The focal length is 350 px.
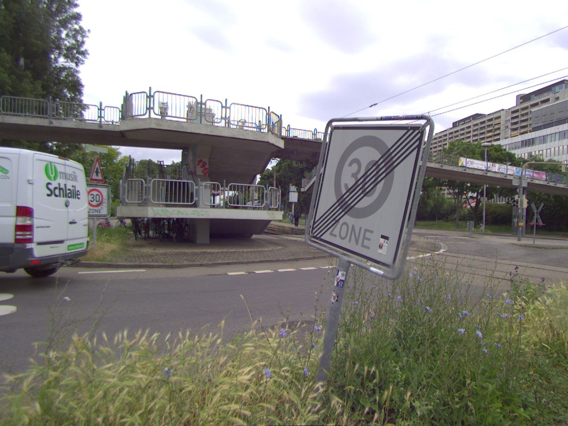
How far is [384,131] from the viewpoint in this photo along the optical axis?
80.8 inches

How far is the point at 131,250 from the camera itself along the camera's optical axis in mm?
11399

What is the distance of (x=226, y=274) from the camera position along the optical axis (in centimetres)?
842

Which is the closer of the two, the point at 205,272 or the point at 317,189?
the point at 317,189

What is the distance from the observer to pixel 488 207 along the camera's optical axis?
2520 inches

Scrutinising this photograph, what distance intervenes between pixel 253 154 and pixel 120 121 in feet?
18.0

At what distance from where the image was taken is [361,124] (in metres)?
2.25

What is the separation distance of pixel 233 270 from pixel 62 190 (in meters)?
4.01

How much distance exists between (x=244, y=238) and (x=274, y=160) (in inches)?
1640

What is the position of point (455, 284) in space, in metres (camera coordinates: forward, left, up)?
(7.40, -3.76, -1.51)

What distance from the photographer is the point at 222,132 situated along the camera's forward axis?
503 inches

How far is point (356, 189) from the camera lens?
224cm

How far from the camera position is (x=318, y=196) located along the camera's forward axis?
2528 mm

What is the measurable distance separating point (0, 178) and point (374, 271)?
7.80 metres

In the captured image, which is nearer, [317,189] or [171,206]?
[317,189]

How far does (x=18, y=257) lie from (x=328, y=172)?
230 inches

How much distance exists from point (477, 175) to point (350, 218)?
35310 mm

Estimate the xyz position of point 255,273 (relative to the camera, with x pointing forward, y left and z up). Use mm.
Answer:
(8605, 679, -1425)

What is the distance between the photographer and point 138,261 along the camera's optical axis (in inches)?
382

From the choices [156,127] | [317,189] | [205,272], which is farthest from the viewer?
[156,127]

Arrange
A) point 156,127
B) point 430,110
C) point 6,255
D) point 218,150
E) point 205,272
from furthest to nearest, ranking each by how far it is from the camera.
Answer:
1. point 218,150
2. point 156,127
3. point 205,272
4. point 6,255
5. point 430,110

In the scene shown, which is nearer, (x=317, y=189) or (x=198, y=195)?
(x=317, y=189)

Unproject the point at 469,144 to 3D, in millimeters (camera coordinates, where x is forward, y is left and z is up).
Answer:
(60168, -33057, 11758)
